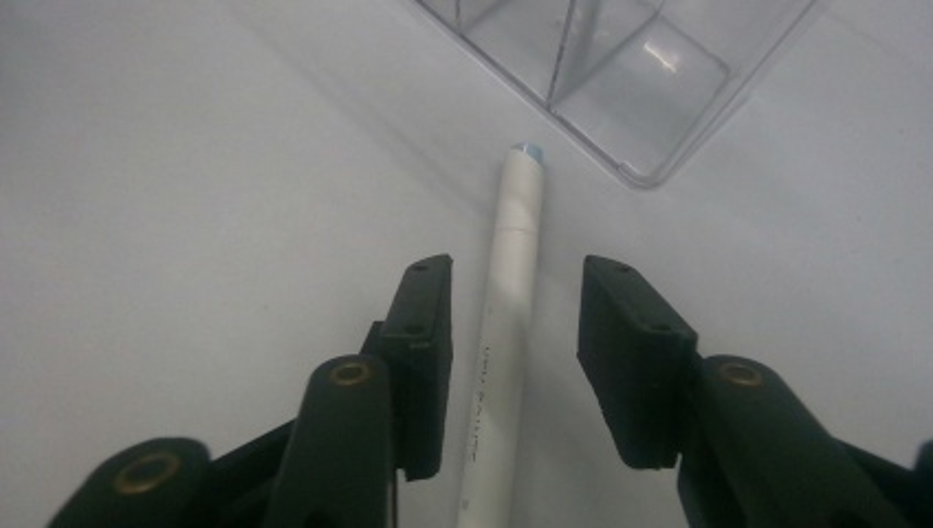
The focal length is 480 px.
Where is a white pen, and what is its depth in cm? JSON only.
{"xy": [507, 331], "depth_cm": 12.4}
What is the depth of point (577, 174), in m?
0.150
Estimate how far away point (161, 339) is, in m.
0.134
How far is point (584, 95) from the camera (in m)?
0.159
